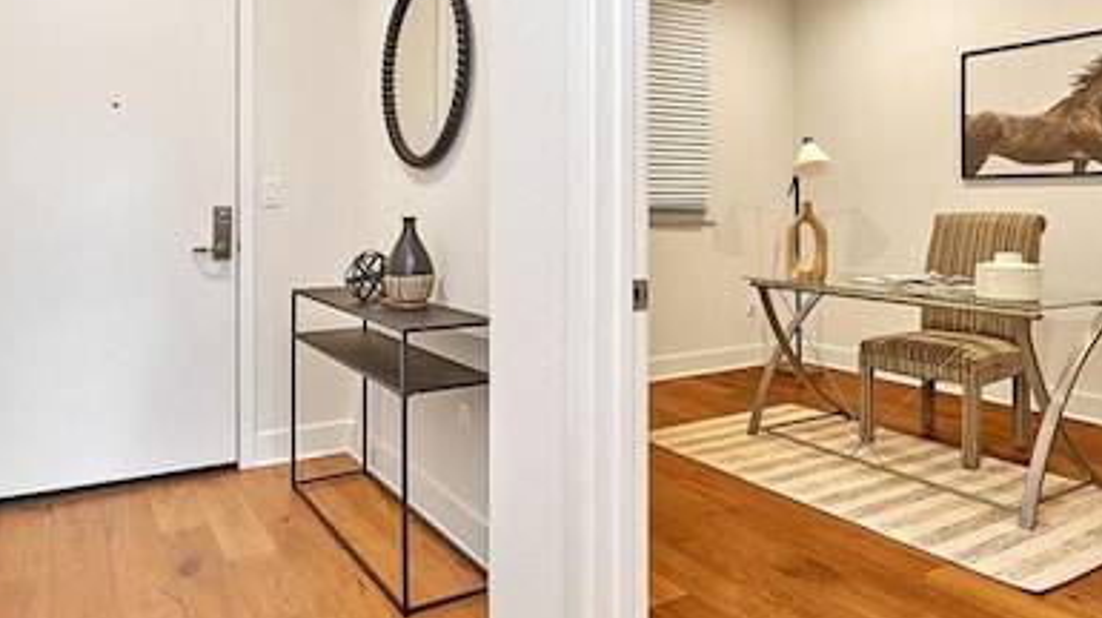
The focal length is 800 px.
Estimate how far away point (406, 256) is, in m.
2.55
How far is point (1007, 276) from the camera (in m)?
2.73
